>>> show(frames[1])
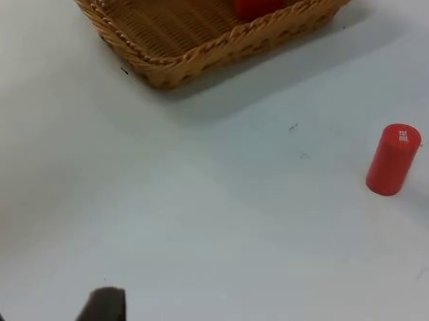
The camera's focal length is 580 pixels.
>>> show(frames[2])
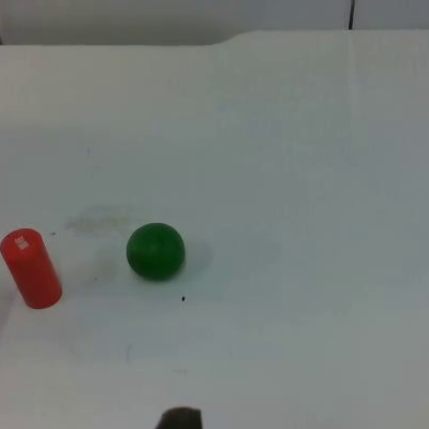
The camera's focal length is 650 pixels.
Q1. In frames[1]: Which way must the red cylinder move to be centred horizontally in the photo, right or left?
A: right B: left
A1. B

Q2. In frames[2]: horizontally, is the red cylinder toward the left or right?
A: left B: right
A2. A

